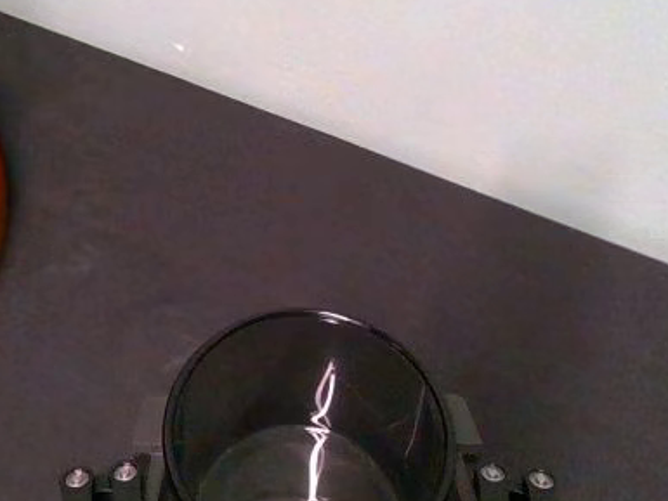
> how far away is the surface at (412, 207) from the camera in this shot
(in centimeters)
The camera is separated from the surface at (412, 207) by 32.5 centimeters.
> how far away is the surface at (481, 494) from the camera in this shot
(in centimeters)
The camera is separated from the surface at (481, 494) by 15.6 centimeters.
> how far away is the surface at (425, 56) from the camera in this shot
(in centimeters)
The camera is separated from the surface at (425, 56) by 31.7 centimeters.
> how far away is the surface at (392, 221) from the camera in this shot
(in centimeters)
The camera is separated from the surface at (392, 221) by 31.7 centimeters.
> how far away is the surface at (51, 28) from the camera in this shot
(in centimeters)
The camera is separated from the surface at (51, 28) by 43.1 centimeters.
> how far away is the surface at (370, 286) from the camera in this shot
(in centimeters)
The camera is separated from the surface at (370, 286) by 28.7 centimeters.
